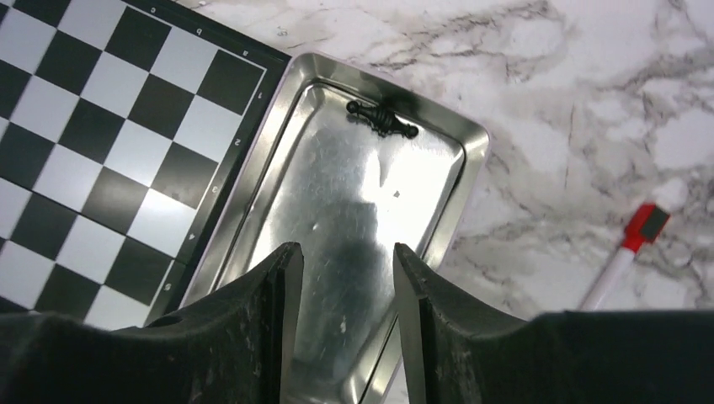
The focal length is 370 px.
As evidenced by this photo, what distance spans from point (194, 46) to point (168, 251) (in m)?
0.126

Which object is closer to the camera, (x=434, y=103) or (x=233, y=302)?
(x=233, y=302)

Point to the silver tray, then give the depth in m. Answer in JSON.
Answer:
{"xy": [337, 185], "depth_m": 0.236}

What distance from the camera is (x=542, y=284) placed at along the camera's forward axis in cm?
23.6

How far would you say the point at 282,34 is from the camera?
24.0 centimetres

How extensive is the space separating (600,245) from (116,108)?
319 mm

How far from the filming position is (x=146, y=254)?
21.8 cm

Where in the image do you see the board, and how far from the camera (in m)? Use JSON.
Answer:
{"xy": [101, 126], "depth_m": 0.220}

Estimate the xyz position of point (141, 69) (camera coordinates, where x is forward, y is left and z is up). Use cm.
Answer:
(22.2, 13.3, 8.3)

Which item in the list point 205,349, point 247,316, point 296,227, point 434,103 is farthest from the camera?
point 296,227

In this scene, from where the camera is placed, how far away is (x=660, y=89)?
0.241 metres

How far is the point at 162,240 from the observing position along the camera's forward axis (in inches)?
8.62

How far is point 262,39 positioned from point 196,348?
23.0 centimetres

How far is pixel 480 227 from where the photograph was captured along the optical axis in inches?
9.33

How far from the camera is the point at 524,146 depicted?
239 millimetres

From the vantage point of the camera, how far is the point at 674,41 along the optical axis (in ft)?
0.794

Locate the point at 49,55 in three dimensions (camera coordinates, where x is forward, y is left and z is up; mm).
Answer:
(221, 190, 91)

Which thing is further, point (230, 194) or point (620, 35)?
point (620, 35)

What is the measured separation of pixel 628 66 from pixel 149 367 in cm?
30.6
